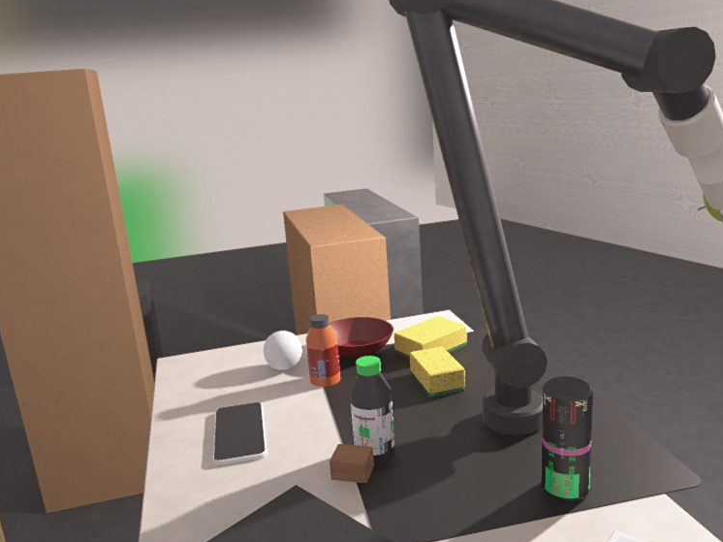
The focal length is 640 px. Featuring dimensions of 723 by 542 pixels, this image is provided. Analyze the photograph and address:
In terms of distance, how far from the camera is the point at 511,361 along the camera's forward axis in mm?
829

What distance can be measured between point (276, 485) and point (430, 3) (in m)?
0.59

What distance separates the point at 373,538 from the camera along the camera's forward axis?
64.9 cm

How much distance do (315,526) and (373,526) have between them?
7.4cm

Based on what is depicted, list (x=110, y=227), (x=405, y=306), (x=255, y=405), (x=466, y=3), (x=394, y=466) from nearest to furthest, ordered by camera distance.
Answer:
(x=466, y=3), (x=394, y=466), (x=255, y=405), (x=110, y=227), (x=405, y=306)

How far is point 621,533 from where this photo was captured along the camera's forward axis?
0.66m

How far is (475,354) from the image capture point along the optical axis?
1.11 metres

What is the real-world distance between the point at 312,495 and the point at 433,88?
1.582ft

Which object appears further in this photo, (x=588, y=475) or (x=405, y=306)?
(x=405, y=306)

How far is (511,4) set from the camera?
2.232ft

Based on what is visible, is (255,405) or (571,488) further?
(255,405)

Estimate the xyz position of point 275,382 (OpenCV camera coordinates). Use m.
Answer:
(-0.143, 0.186, 1.065)

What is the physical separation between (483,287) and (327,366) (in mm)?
324

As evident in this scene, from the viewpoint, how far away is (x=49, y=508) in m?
2.12

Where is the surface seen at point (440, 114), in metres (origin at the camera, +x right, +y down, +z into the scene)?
(0.092, -0.181, 0.744)

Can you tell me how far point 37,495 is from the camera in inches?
87.78

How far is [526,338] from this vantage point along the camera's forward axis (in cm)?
84.3

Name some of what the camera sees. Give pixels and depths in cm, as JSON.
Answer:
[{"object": "block", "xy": [352, 462], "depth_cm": 78.0}, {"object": "ball", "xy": [282, 350], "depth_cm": 107.3}, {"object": "bottle", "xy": [322, 352], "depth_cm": 101.8}, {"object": "can", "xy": [566, 437], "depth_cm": 70.0}]
